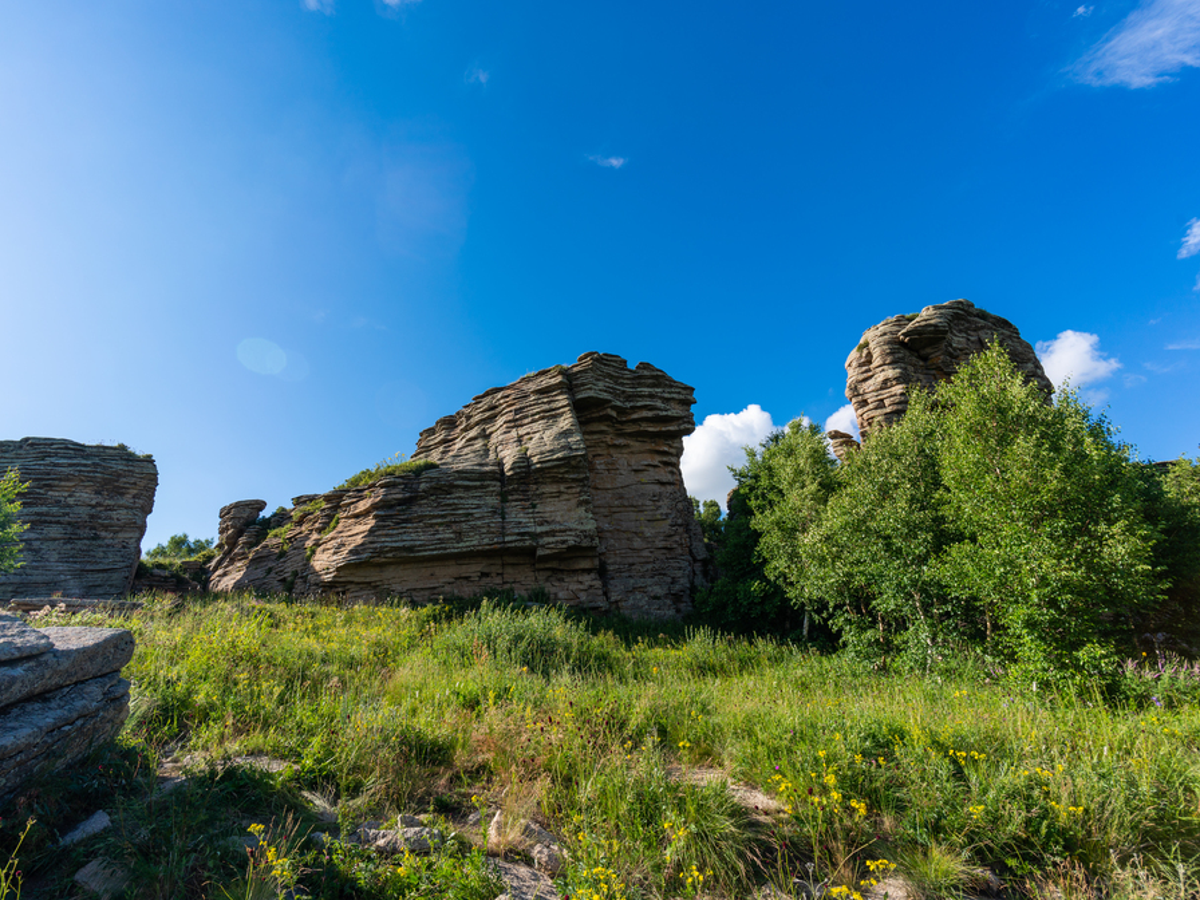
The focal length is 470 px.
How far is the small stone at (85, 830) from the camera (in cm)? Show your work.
Endpoints: (61, 846), (108, 814)
Actual size ≈ 42.5 cm
Apparent size = √((108 - 61)² + (846 - 814)²) = 57 px
Depth = focal length · actual size / apparent size = 470 · 42.5 / 57 = 350.4 cm
